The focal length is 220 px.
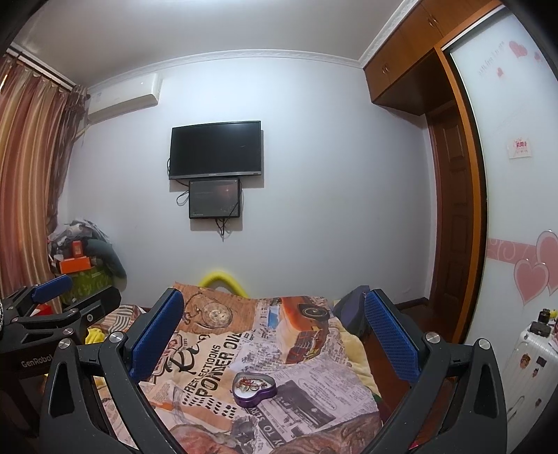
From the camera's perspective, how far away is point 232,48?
1.469 metres

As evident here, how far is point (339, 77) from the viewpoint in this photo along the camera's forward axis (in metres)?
1.610

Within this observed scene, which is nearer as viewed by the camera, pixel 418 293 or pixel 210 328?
pixel 210 328

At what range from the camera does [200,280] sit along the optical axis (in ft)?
5.394

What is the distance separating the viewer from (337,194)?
167.8 cm

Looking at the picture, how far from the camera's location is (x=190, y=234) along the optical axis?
5.310 ft

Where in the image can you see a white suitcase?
[523,363]

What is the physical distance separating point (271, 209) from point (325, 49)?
5.478 feet

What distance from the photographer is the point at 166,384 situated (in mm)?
347

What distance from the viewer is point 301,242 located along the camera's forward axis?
5.517ft

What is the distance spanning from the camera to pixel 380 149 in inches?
66.30

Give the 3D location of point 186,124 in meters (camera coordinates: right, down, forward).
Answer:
(-0.711, -0.885, 1.554)

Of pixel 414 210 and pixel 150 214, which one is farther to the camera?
pixel 414 210

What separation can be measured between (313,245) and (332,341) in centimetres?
108.7

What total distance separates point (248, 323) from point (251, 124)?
4.567ft

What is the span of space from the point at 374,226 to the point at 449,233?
0.804 metres

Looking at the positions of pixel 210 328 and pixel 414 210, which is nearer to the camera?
pixel 210 328

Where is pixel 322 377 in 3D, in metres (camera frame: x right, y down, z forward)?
(0.127, 0.362, 0.433)
